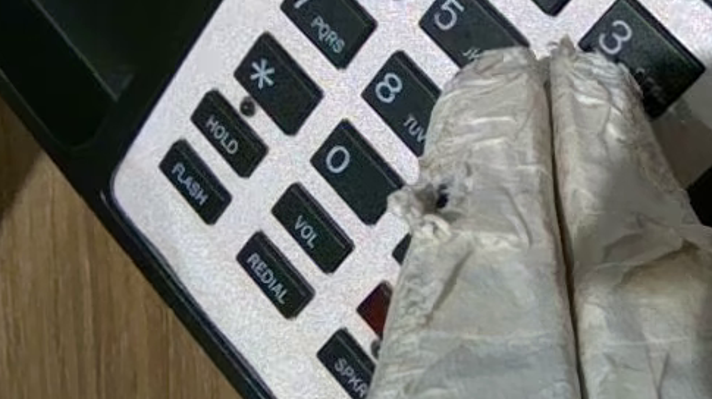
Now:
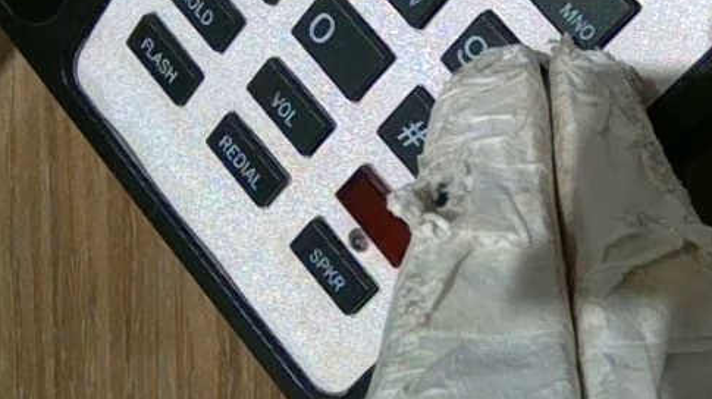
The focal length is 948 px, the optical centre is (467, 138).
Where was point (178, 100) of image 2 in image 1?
[208, 219]
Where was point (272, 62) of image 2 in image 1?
[293, 187]
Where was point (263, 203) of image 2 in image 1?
[290, 315]
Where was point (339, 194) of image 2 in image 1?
[360, 308]
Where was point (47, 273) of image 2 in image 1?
[91, 359]
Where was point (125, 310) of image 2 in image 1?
[165, 393]
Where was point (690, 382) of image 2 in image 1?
on the gripper
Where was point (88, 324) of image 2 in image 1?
out of view
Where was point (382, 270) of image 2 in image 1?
hidden
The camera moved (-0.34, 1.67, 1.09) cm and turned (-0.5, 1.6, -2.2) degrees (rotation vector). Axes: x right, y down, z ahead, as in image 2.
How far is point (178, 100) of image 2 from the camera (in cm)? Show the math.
Match in image 1: (208, 219)
Lens distortion: small
With the camera's turn undone = (208, 219) rotated by (0.5, -1.6, 2.2) degrees = (177, 201)
Shift in y = 201 - 100 = 101 px
Pixels from centre = 201 - 138 = 63 px
Depth = (focal length * move down - pixels from centre * move ahead) / shift = (948 * 1.67 - 63 * 1.09) / 101 = (1583.16 - 68.67) / 101 = 1514.49 / 101 = 15.0 cm
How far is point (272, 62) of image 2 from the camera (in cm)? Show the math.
Match in image 1: (293, 187)
Lens distortion: small
With the camera's turn undone = (293, 187) rotated by (0.5, -1.6, 2.2) degrees = (264, 172)
Shift in y = 172 - 62 = 110 px
Pixels from centre = 172 - 138 = 34 px
Depth = (focal length * move down - pixels from centre * move ahead) / shift = (948 * 1.67 - 34 * 1.09) / 110 = (1583.16 - 37.06) / 110 = 1546.1 / 110 = 14.1 cm
